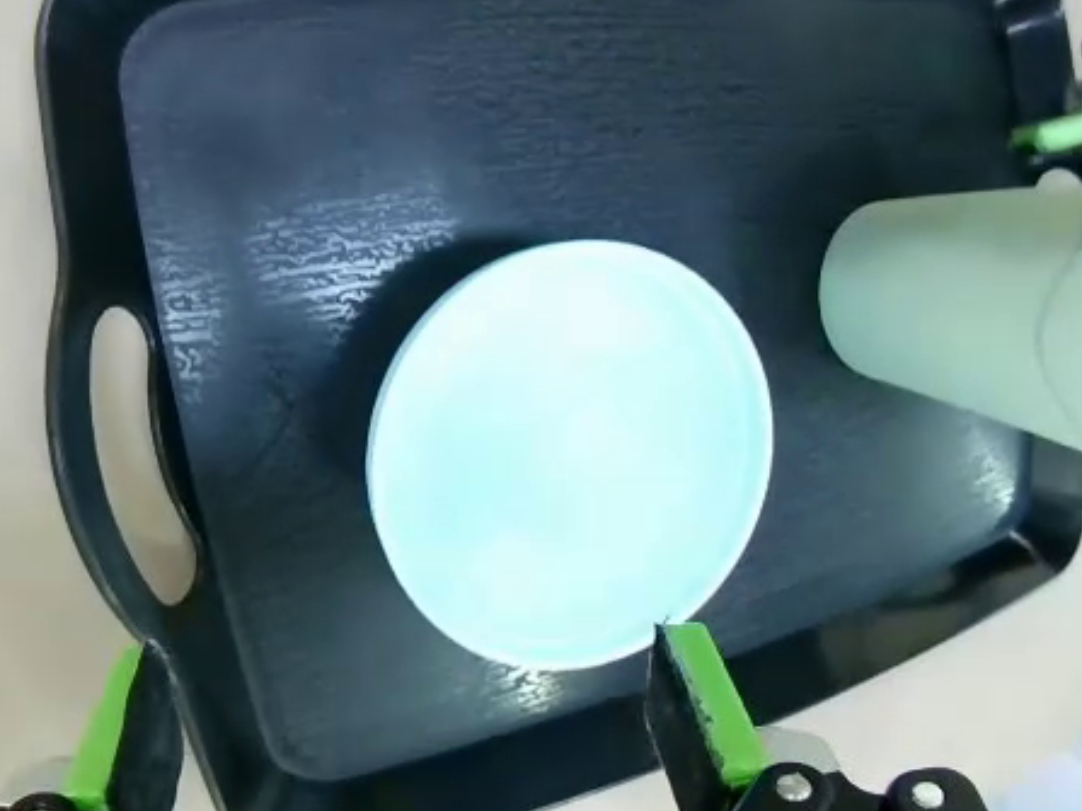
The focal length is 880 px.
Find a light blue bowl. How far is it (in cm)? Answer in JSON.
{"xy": [572, 449], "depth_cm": 22.2}
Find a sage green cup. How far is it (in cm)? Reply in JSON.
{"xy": [1073, 330], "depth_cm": 18.7}
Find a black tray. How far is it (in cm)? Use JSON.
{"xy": [323, 170], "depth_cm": 24.3}
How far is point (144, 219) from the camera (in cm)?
23.1
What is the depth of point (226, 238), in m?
0.238
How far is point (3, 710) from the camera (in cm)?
24.3
